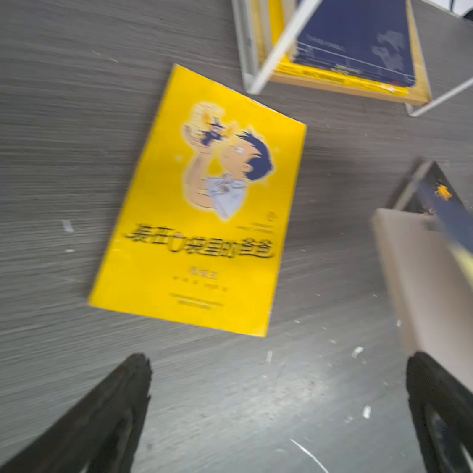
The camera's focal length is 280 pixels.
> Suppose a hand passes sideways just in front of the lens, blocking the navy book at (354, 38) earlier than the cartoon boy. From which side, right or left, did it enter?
right
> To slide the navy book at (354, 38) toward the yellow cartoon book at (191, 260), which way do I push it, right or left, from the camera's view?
left
